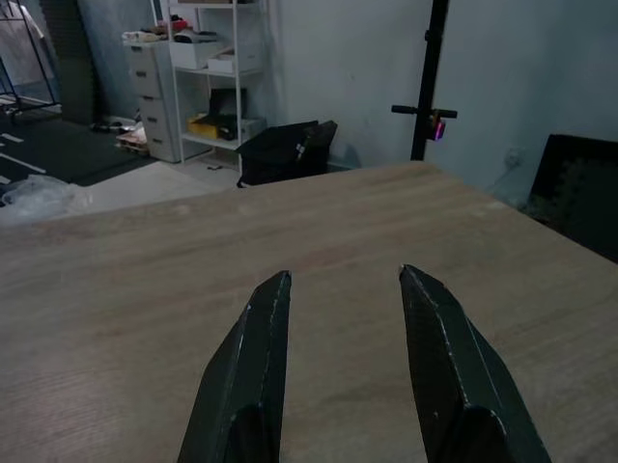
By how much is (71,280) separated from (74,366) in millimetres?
120

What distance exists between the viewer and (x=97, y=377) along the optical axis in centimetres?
29.9

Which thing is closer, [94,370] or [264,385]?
[264,385]

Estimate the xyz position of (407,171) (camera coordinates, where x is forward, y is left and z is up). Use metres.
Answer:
(0.664, -0.152, 0.102)

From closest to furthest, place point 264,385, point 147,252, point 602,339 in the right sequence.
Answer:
point 264,385 < point 602,339 < point 147,252

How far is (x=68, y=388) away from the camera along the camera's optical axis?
29.1 cm

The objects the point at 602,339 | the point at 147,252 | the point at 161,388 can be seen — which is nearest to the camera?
the point at 161,388

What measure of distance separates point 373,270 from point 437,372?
1.161 ft

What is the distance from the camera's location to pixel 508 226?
1.702ft

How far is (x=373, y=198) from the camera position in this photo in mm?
575

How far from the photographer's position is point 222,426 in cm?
6.2

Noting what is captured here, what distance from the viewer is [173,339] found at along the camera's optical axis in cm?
33.5

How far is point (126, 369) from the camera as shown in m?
0.305

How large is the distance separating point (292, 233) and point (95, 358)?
0.807 feet

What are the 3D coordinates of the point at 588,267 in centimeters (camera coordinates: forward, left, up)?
(44.2, -30.2, -4.0)

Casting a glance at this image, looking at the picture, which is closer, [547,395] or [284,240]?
[547,395]

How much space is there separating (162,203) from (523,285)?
1.496 ft

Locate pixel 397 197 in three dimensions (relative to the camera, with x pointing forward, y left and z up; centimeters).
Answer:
(58.0, -11.8, 5.1)

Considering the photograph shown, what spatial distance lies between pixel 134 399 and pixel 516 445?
28.9 cm

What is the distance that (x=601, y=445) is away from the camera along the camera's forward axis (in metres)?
0.269

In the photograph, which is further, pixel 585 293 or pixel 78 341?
pixel 585 293

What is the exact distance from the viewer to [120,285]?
1.285 feet

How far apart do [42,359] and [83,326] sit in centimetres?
3.9
